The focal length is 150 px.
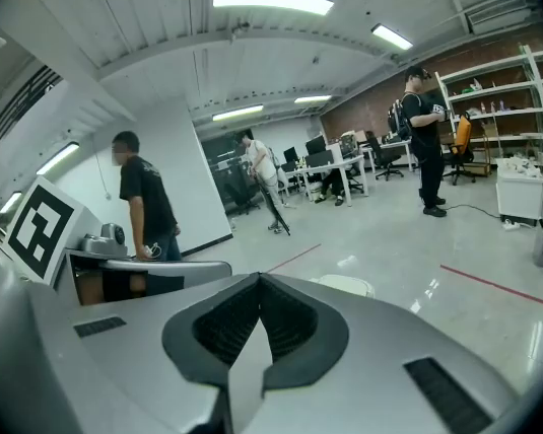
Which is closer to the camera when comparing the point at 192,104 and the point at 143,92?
the point at 143,92

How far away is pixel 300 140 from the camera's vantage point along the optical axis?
4.967 m

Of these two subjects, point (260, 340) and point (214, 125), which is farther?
point (214, 125)

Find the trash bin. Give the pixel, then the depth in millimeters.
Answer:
[348,286], 635 millimeters

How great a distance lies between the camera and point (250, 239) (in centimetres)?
245.3

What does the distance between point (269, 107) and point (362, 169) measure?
325.5cm

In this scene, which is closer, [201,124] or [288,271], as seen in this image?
[288,271]

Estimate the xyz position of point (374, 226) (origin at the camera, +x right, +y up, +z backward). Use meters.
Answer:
(1.193, -0.132, -1.626)

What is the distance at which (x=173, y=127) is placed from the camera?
2.073m

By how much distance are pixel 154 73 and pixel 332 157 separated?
115.55 inches

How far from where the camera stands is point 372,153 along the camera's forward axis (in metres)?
3.734

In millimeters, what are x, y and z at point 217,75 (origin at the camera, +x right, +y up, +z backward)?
(-867, 2319, -1822)

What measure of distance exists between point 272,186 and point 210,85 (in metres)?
2.162

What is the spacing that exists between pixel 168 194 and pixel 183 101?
169.8 centimetres

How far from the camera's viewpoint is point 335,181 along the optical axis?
9.069ft

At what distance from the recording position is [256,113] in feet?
12.564

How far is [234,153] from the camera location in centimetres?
429.8

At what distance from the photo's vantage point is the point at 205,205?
8.268ft
